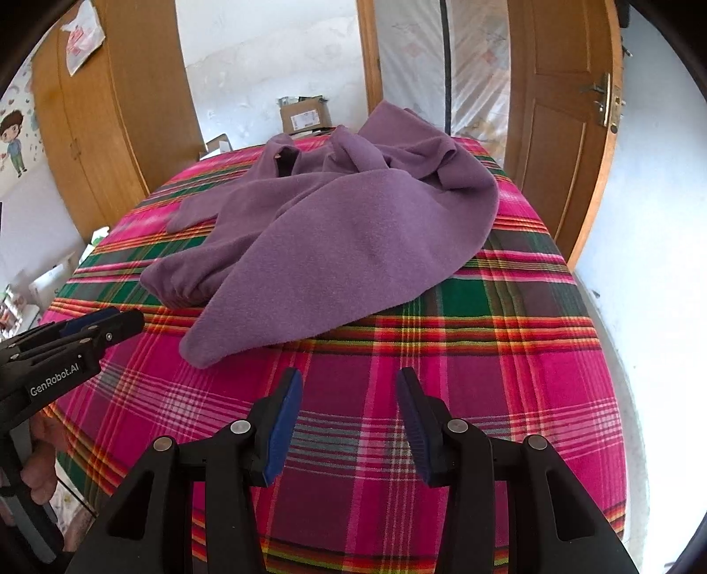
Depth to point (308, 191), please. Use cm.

The estimated depth of point (308, 191) from the camera is 21.5 centimetres.

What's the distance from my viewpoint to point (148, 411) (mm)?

The distance from the camera to point (148, 411) is 142 millimetres.

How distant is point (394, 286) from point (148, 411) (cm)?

The straight-line distance between point (148, 411) and point (394, 286) is 19.4 centimetres.

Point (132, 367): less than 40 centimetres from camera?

yes

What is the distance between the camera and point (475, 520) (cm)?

Point (475, 520) is at a depth of 4.2 centimetres.

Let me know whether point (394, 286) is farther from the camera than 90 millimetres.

yes

